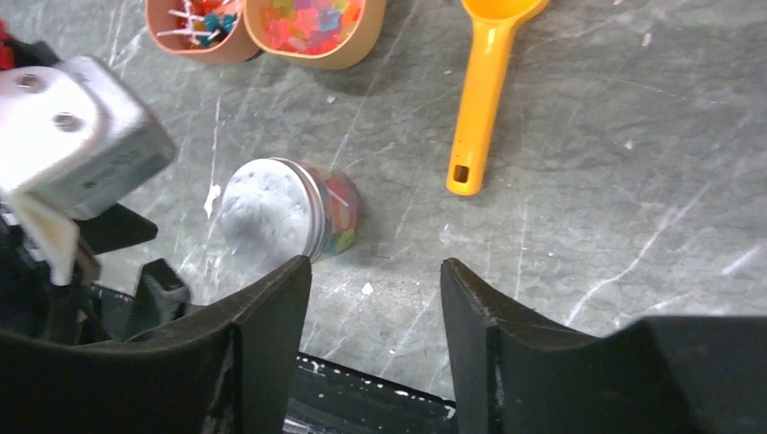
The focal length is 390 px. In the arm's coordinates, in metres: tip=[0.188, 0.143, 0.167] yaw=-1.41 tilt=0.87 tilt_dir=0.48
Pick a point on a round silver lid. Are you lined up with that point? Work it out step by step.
Round silver lid: pixel (264, 203)
Where the gripper would land, going straight down: (459, 229)
Offset right in the picture ≈ -0.121 m
Offset up in the picture ≈ 0.020 m
Picture right, in the arm's axes = (cos(yaw), sin(yaw)) = (cos(-1.41), sin(-1.41)) = (0.160, -0.987)
Picture up, in the arm's axes = (-sin(yaw), cos(yaw)) = (0.987, 0.160)
Move = offset right · picture right + offset up · picture up = -0.121 · (0.160, -0.987) + 0.020 · (0.987, 0.160) = (0.000, 0.123) m
Target = tip + move = (0.188, 0.143) + (0.000, 0.123) = (0.188, 0.266) m
Distance to move = √(0.000² + 0.123²) = 0.123 m
Lined up (within 0.02 m)? 0.123 ≥ 0.02, so no
